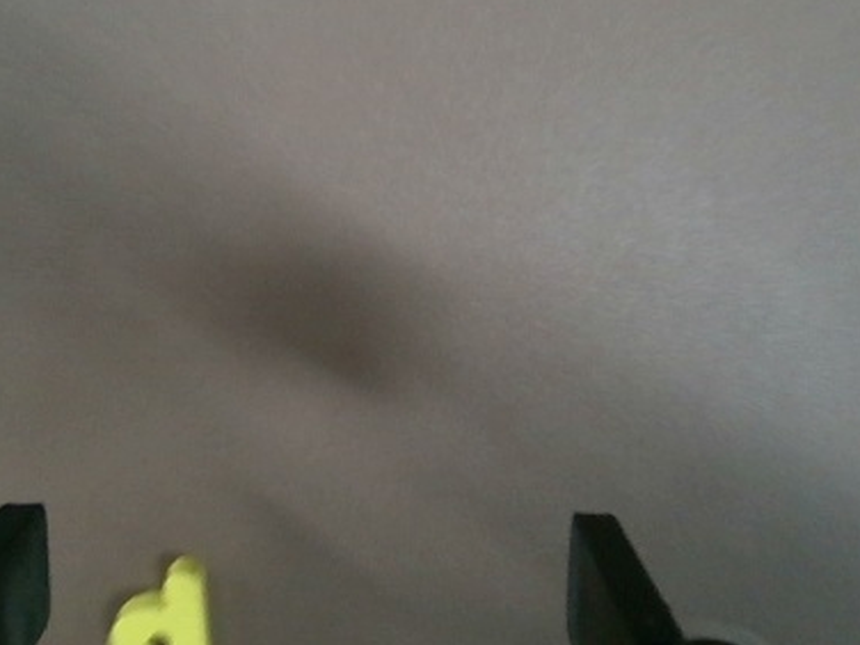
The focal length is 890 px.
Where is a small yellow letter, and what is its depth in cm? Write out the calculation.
Location: (165, 630)
Edge pixels: (109, 633), (209, 626)
Apparent span = √((209 - 109)² + (633 - 626)²) = 100 px
Real span ≈ 2.5 cm
Distance = focal length × real span / apparent span = 890 × 2.5 / 100 = 22.2 cm
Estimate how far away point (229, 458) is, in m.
0.220
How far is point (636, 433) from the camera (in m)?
0.223
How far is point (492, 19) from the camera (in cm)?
20.2
